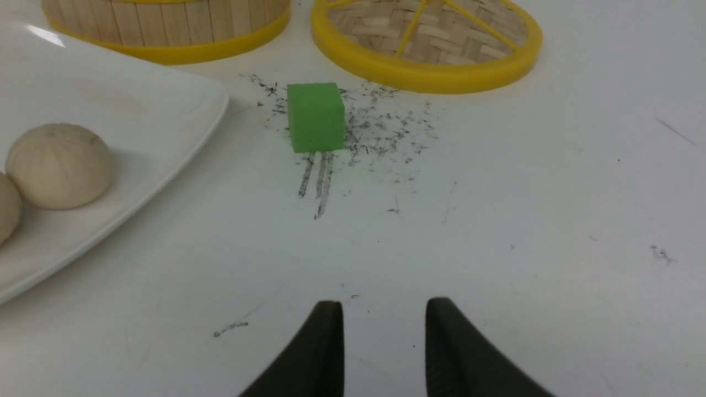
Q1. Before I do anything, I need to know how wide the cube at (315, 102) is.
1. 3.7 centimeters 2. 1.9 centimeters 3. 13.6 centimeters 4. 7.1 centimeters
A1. 1. 3.7 centimeters

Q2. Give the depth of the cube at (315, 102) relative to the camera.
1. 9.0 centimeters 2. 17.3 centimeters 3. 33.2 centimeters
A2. 3. 33.2 centimeters

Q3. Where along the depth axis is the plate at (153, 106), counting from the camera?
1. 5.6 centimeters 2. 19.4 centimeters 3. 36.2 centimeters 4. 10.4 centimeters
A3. 3. 36.2 centimeters

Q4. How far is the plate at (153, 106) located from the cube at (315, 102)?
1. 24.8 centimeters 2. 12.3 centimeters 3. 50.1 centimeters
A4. 2. 12.3 centimeters

